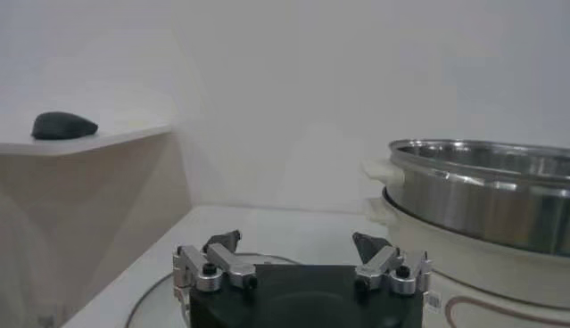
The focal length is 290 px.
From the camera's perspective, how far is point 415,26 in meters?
0.634

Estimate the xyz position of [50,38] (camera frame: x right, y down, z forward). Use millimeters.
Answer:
(-572, -305, 713)

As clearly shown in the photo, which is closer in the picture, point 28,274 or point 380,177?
point 380,177

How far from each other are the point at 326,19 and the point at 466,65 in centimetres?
32.6

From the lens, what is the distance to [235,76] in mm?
693

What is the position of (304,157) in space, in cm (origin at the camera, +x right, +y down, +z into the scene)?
(4.8, -1.6, 72.2)

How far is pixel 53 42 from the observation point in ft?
2.344

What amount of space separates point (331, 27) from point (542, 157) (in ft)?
1.516

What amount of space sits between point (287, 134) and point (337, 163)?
0.464ft

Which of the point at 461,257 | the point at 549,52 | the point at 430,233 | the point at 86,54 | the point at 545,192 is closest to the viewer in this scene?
the point at 545,192

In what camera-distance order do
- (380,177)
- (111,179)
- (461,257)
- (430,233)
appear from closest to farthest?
(461,257) → (430,233) → (380,177) → (111,179)

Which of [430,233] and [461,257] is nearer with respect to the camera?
[461,257]

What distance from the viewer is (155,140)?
2.455 feet

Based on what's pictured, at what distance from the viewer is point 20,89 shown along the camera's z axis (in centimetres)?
75.1

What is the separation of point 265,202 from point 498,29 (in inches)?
25.52

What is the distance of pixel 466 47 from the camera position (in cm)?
63.1

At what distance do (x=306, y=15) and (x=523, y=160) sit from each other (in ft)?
1.637

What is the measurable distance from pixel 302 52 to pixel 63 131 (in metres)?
0.485

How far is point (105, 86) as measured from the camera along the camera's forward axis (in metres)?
0.729

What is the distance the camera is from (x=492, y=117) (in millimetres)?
647

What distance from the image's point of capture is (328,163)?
72.1cm

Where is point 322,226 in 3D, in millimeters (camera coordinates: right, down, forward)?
(85, 142, 665)

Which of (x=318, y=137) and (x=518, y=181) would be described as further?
(x=318, y=137)
